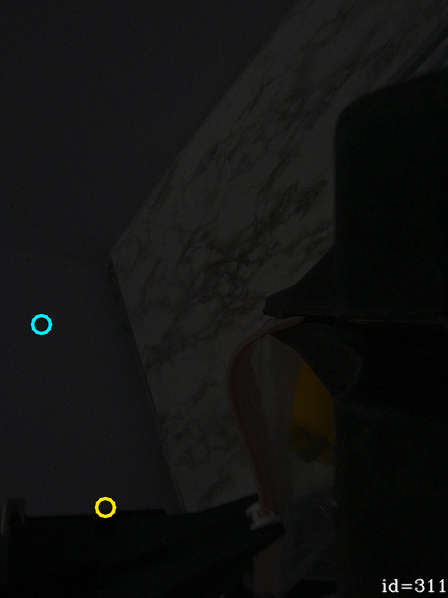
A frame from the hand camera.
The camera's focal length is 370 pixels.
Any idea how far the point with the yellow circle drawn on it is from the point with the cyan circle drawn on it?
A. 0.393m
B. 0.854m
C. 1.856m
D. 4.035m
A.
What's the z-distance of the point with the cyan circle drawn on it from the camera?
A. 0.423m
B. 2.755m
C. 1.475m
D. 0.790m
D.
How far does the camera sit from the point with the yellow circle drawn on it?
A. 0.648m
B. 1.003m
A.
